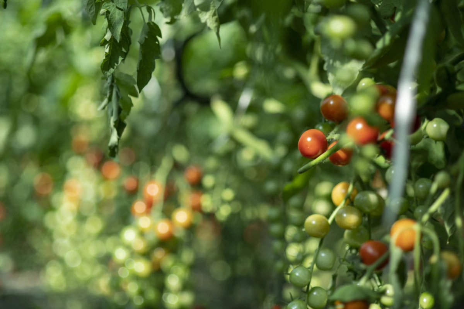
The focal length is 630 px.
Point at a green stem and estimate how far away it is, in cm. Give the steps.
Location: (436, 204)
Endpoints: (422, 222), (449, 188)
Size in the image = sqrt((449 - 422)^2 + (222 - 188)^2) = 43 px
Actual size ≈ 3.4 cm
Depth = focal length * actual size / size in the image = 630 * 3.4 / 43 = 49.8 cm
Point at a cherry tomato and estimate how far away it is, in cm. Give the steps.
Location: (404, 234)
Endpoints: (401, 218), (406, 251)
Size in the image = sqrt((406 - 401)^2 + (251 - 218)^2) = 33 px
Actual size ≈ 2.6 cm
Depth = focal length * actual size / size in the image = 630 * 2.6 / 33 = 49.6 cm
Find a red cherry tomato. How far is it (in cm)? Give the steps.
Location: (362, 131)
Endpoints: (348, 123), (376, 139)
Size in the image = sqrt((376 - 348)^2 + (139 - 123)^2) = 32 px
Actual size ≈ 2.7 cm
Depth = focal length * actual size / size in the image = 630 * 2.7 / 32 = 53.2 cm
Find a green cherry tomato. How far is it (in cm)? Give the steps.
Location: (368, 201)
Endpoints: (354, 200), (384, 202)
Size in the image = sqrt((384 - 354)^2 + (202 - 200)^2) = 30 px
Actual size ≈ 2.7 cm
Depth = focal length * actual size / size in the image = 630 * 2.7 / 30 = 56.7 cm
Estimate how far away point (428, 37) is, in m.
0.463
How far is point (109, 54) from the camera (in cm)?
56.1
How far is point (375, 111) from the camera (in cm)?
53.0
